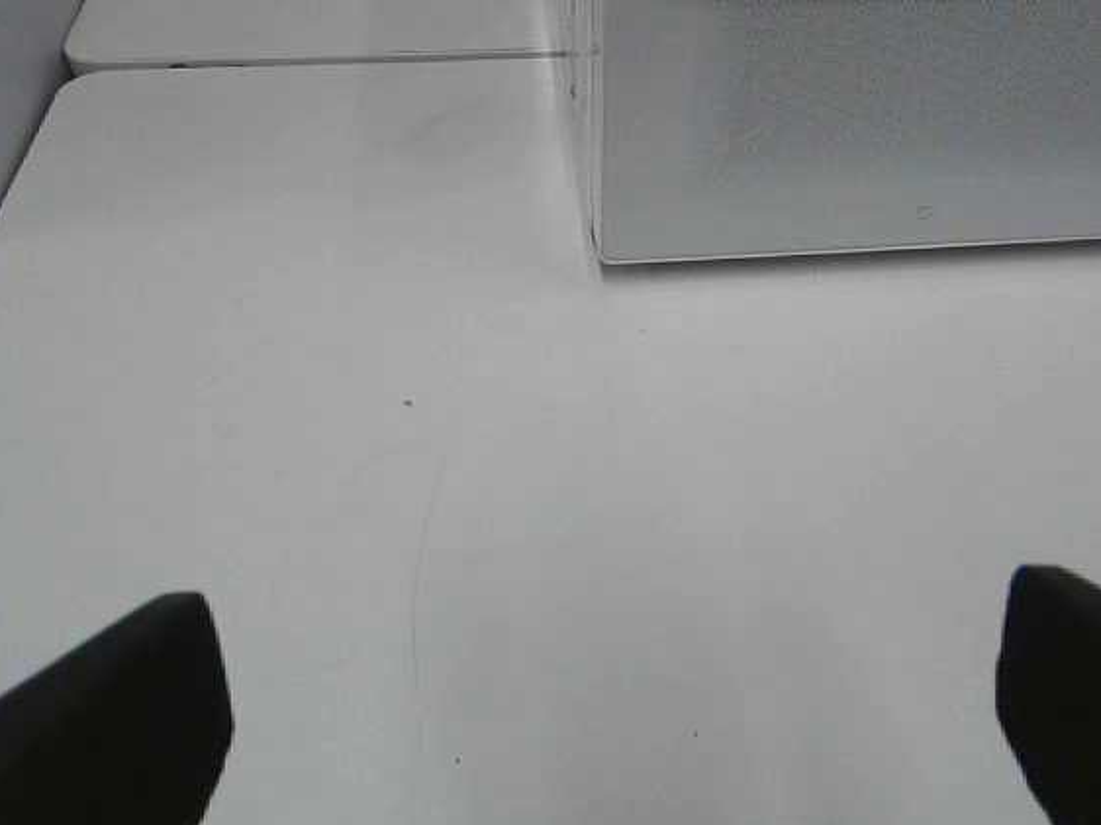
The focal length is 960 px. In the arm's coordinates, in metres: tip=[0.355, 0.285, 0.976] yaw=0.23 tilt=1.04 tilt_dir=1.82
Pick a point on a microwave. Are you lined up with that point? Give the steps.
Microwave: pixel (911, 126)
Spot straight below the gripper: below the picture
Offset right in the picture ≈ 0.147 m
Offset up in the picture ≈ 0.369 m
Picture right, in the arm's axes = (cos(yaw), sin(yaw)) = (cos(0.23), sin(0.23)) = (0.974, 0.228)
Picture up, in the arm's axes = (-sin(yaw), cos(yaw)) = (-0.228, 0.974)
Move = offset right × picture right + offset up × picture up = 0.147 × (0.974, 0.228) + 0.369 × (-0.228, 0.974) = (0.059, 0.393) m
Target = tip + move = (0.355, 0.285) + (0.059, 0.393) = (0.414, 0.678) m
Distance to move = √(0.059² + 0.393²) = 0.397 m
Lined up (within 0.02 m)? 0.397 ≥ 0.02, so no
